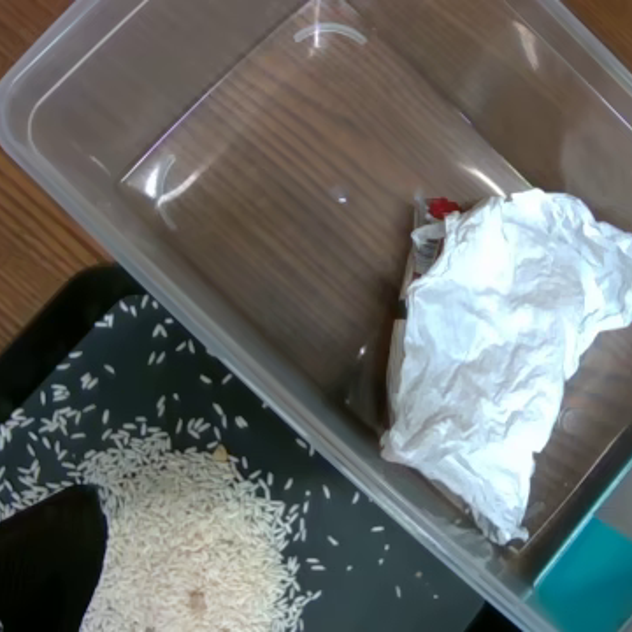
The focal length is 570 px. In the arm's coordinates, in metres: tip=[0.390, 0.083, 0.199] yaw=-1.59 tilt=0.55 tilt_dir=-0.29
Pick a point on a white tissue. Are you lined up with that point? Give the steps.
White tissue: pixel (539, 280)
Where the gripper would land: (325, 431)
Gap right in the image: about 0.106 m
Gap up in the image: about 0.064 m
Image right, in the arm's axes = (cos(yaw), sin(yaw)) = (cos(-1.59), sin(-1.59)) = (-0.019, -1.000)
Image up, in the arm's axes = (-sin(yaw), cos(yaw)) = (1.000, -0.019)
Move = gap right * image right + gap up * image up = 0.106 * (-0.019, -1.000) + 0.064 * (1.000, -0.019) = (0.062, -0.107) m
New position = tip + move = (0.390, 0.083) + (0.062, -0.107) = (0.452, -0.024) m
Distance to move = sqrt(0.062^2 + (-0.107)^2) = 0.124 m
Lined up (within 0.02 m)? 0.124 >= 0.02, so no
